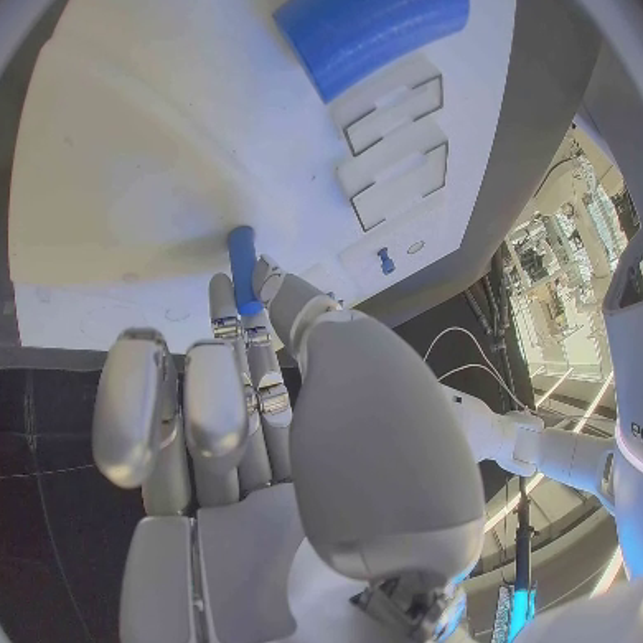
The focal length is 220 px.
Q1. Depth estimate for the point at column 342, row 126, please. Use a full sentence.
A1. The estimated depth of the point at column 342, row 126 from the camera is 0.103 meters.

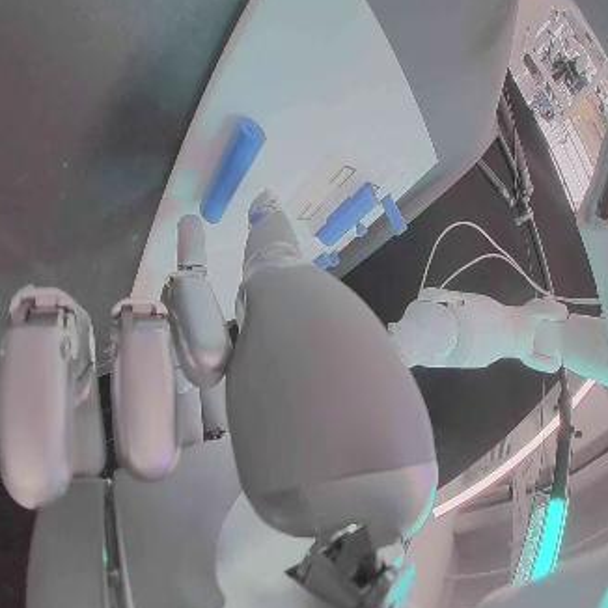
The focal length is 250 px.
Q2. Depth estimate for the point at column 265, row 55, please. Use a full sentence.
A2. The estimated depth of the point at column 265, row 55 from the camera is 0.082 meters.

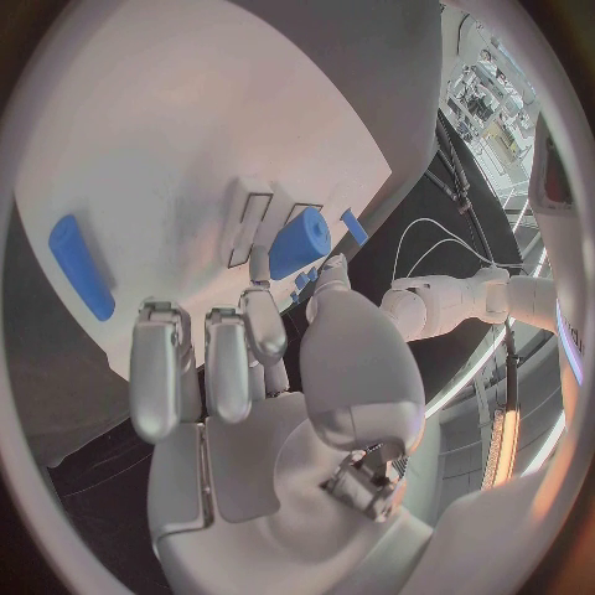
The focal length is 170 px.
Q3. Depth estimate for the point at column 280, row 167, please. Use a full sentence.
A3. The estimated depth of the point at column 280, row 167 from the camera is 0.100 meters.

